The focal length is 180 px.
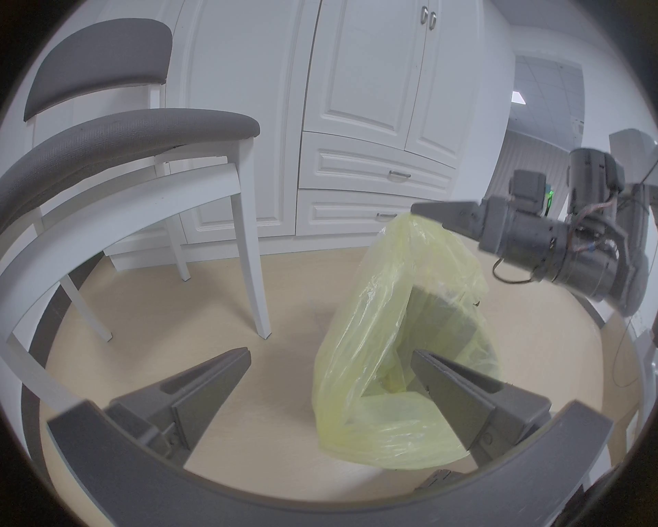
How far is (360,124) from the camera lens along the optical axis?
0.486m

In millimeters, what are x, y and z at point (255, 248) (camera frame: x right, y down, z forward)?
(-117, -25, 271)

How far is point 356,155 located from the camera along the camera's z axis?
54.6 centimetres

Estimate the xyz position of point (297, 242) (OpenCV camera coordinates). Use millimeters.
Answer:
(-126, -87, 697)

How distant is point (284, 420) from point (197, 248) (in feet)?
2.007

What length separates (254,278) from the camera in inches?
11.55

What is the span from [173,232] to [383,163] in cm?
73.7

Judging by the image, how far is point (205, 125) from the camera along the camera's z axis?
110 millimetres

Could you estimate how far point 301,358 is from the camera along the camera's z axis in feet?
1.252

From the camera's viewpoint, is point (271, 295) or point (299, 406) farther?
point (271, 295)

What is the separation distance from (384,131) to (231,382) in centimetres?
73.2

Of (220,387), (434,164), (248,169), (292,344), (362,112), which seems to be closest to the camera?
(220,387)

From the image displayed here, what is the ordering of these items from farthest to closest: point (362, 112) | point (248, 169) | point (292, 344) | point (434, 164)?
point (434, 164), point (362, 112), point (292, 344), point (248, 169)

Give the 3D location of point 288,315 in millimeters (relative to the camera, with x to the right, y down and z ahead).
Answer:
(-113, 142, 475)

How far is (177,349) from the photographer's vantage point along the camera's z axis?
1.075 feet

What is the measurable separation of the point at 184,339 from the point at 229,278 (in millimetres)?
248

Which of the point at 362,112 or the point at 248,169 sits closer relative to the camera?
the point at 248,169

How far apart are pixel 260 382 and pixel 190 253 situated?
20.86 inches

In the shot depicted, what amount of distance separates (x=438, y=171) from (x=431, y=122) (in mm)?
225

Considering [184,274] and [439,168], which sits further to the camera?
[439,168]

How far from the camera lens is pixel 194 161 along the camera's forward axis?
39.5 cm

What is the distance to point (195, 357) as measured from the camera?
32.7 centimetres

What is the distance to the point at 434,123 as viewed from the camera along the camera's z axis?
539mm
